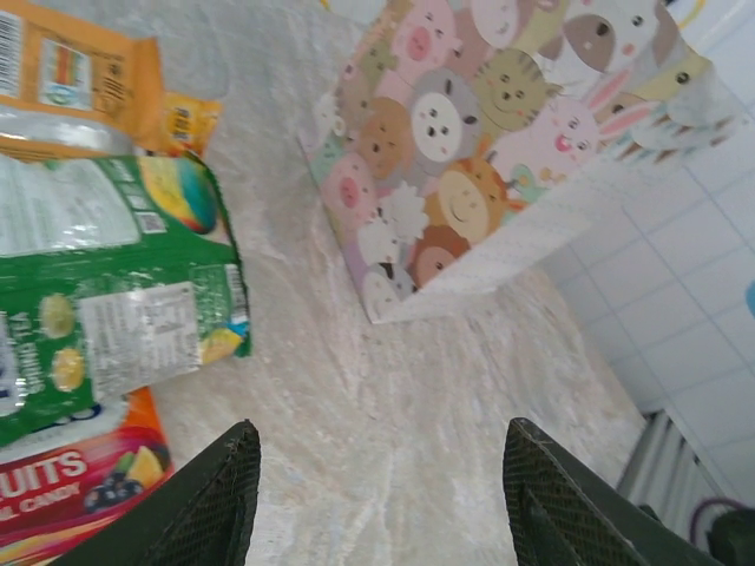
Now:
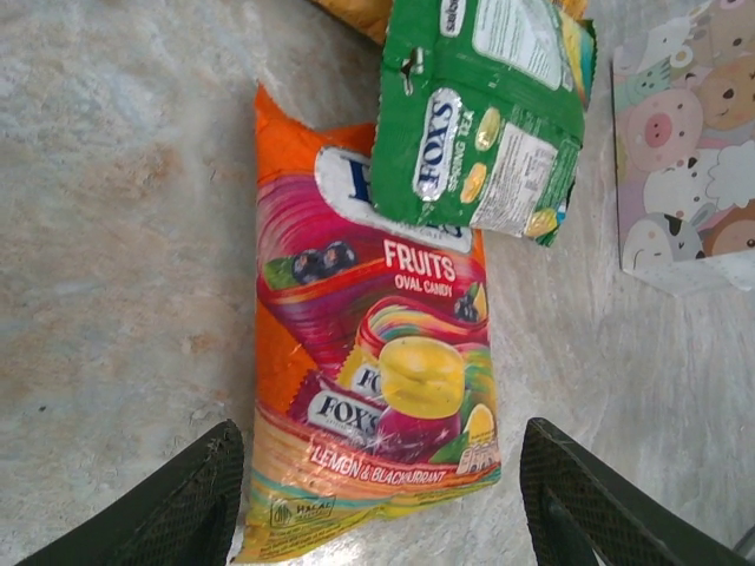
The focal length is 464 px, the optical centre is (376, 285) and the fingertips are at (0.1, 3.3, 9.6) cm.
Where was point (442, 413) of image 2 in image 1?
out of view
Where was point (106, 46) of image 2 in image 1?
out of view
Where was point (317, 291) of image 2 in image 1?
out of view
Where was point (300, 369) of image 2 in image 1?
out of view
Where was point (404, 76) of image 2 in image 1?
out of view
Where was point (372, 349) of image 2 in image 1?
out of view
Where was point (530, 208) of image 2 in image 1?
[189, 342]
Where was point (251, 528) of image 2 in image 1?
out of view
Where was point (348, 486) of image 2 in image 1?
out of view
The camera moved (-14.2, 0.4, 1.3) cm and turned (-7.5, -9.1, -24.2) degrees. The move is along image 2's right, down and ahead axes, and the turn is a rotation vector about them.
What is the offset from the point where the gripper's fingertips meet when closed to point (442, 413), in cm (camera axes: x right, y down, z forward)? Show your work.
In image 1: out of view, so can't triangulate
Depth ~ 18.0 cm
Right of the camera = (x - centre x) * depth / focal length = (442 - 376) * 18.0 / 464 = 2.6 cm
Down from the camera = (y - centre y) * depth / focal length = (413 - 285) * 18.0 / 464 = 5.0 cm
Offset = (right, down, depth) - fingertips = (2.6, 5.0, 18.0) - (0.1, 3.3, 9.6) = (2.5, 1.7, 8.4) cm
Between the fingers? no
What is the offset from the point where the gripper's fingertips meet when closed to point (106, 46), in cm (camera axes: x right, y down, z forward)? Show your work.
In image 1: out of view, so can't triangulate
Depth ~ 15.2 cm
Right of the camera ~ -9.0 cm
Down from the camera ~ -7.9 cm
Offset = (right, down, depth) - fingertips = (-9.0, -7.9, 15.2) - (0.1, 3.3, 9.6) = (-9.1, -11.2, 5.6) cm
Between the fingers? no
